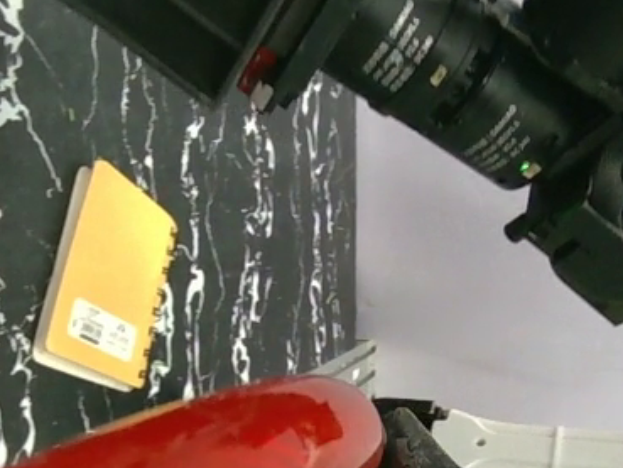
Where would you grab the yellow notebook, its left or right side, to pull it in toward the middle of the image?
=> Right.
Is the horizontal gap from the yellow notebook to the left edge bigger than half the image width?
=> No.
